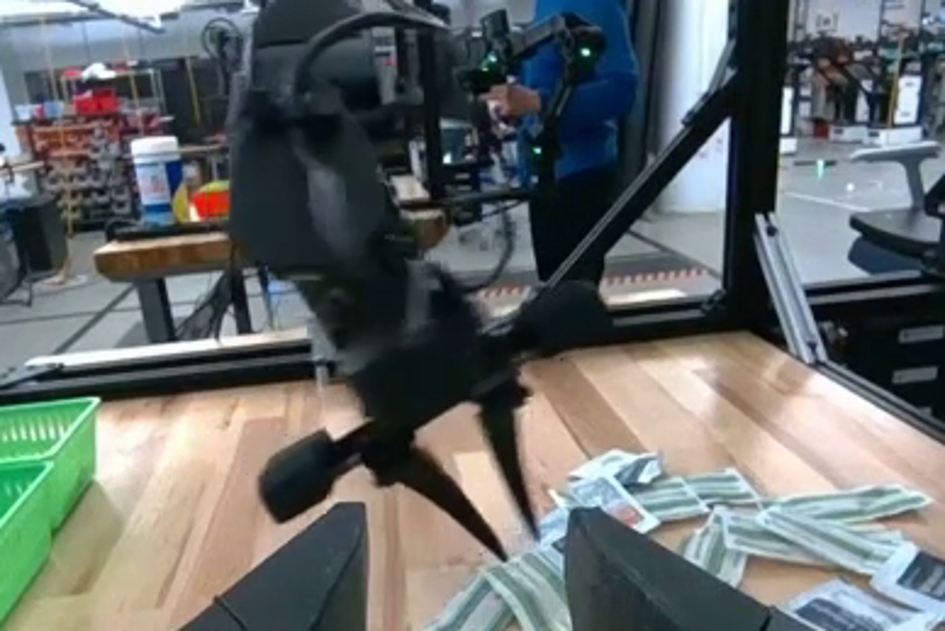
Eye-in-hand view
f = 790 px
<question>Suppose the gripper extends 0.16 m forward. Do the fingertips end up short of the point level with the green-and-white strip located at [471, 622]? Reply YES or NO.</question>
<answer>YES.</answer>
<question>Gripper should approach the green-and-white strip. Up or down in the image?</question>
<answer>Down.</answer>
